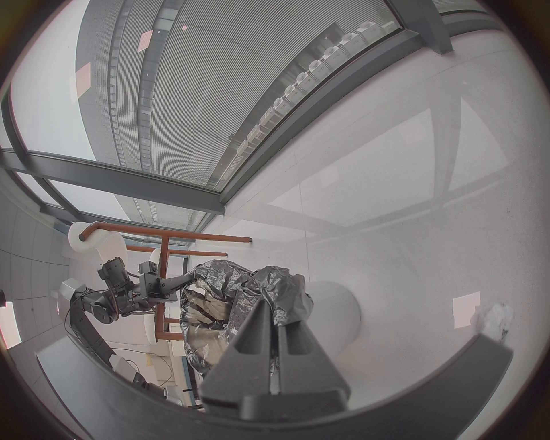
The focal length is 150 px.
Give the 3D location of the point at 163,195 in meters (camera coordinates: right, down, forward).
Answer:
(-0.791, -0.177, 0.894)

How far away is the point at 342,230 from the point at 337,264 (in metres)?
0.085

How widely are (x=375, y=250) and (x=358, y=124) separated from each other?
1.072ft

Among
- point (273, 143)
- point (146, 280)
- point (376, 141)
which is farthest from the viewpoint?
point (273, 143)

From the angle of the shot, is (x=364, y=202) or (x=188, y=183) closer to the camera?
(x=364, y=202)

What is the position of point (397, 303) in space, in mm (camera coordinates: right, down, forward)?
(243, 165, 217)

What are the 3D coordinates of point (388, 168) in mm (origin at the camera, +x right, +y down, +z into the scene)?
(247, -113, 264)

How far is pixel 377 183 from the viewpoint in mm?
285

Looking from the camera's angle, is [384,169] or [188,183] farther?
[188,183]

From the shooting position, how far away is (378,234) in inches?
10.77

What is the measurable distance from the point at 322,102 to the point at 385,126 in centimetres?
27.4

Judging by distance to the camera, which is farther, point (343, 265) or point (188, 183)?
point (188, 183)

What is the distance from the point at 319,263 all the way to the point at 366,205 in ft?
0.634

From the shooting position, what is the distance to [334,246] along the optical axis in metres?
0.358

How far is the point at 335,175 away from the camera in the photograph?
379 mm

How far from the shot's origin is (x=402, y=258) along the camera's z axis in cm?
22.8

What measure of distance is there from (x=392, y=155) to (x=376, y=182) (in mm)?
73

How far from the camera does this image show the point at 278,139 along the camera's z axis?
1.998 feet

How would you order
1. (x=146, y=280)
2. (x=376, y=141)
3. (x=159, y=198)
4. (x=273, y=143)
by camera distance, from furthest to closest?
1. (x=159, y=198)
2. (x=273, y=143)
3. (x=376, y=141)
4. (x=146, y=280)

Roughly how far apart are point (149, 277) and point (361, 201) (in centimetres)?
47.0

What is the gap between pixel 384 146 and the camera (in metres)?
0.271

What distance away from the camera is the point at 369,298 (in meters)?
0.266

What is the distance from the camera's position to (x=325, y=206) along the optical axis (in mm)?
396
